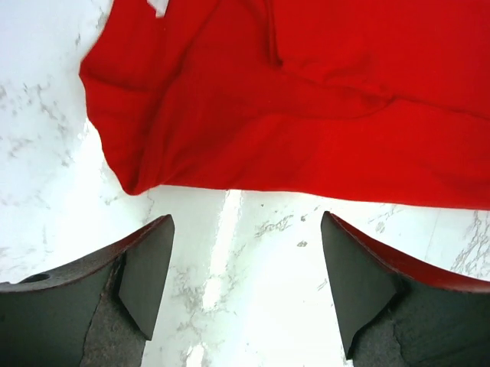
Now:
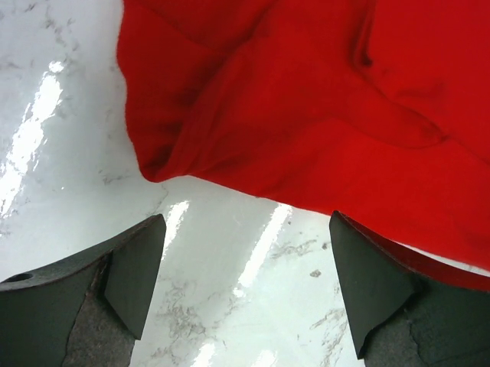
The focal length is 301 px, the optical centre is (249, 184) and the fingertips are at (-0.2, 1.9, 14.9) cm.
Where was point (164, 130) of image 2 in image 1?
[133, 158]
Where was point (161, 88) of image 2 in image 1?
[123, 130]
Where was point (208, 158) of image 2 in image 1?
[170, 169]
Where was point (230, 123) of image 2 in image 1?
[182, 140]
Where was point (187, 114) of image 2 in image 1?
[145, 142]
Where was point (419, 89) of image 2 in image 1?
[346, 67]
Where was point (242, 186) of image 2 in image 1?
[207, 184]
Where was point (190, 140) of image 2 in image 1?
[153, 160]
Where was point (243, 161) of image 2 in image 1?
[203, 165]
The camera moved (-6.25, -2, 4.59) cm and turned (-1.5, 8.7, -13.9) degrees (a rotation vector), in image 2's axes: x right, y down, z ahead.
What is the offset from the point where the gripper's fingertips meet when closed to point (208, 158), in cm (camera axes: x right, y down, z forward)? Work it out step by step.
In image 1: (170, 169)
Lens distortion: small
With the camera's turn undone = (170, 169) rotated by (1.5, -8.7, 13.9) degrees = (126, 135)
Disparity in x = 126 - 208 = -82 px
Pixels from centre = 126 - 249 = -123 px
Depth = (focal length × move right - pixels from centre × move ahead) / disparity = (301 × (-6.25) - (-123) × 4.59) / (-82) = (-1881.25 - (-564.57)) / (-82) = -1316.68 / (-82) = 16.1 cm
Right of the camera = (x - centre x) × depth / focal length = (208 - 249) × 16.1 / 301 = -2.2 cm
Down from the camera = (y - centre y) × depth / focal length = (158 - 184) × 16.1 / 301 = -1.4 cm
Offset = (right, down, depth) - fingertips = (-2.2, -1.4, 16.1) - (-0.2, 1.9, 14.9) = (-2.0, -3.3, 1.2) cm
Between the fingers? no
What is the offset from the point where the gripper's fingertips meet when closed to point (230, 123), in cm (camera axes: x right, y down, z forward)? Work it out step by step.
In image 1: (182, 140)
Lens distortion: small
With the camera's turn undone = (182, 140) rotated by (1.5, -8.7, 13.9) degrees = (146, 109)
Disparity in x = 146 - 230 = -84 px
Pixels from centre = 146 - 249 = -103 px
Depth = (focal length × move right - pixels from centre × move ahead) / disparity = (301 × (-6.25) - (-103) × 4.59) / (-84) = (-1881.25 - (-472.77)) / (-84) = -1408.48 / (-84) = 16.8 cm
Right of the camera = (x - centre x) × depth / focal length = (230 - 249) × 16.8 / 301 = -1.1 cm
Down from the camera = (y - centre y) × depth / focal length = (123 - 184) × 16.8 / 301 = -3.4 cm
Offset = (right, down, depth) - fingertips = (-1.1, -3.4, 16.8) - (-0.2, 1.9, 14.9) = (-0.9, -5.3, 1.9) cm
Between the fingers? no
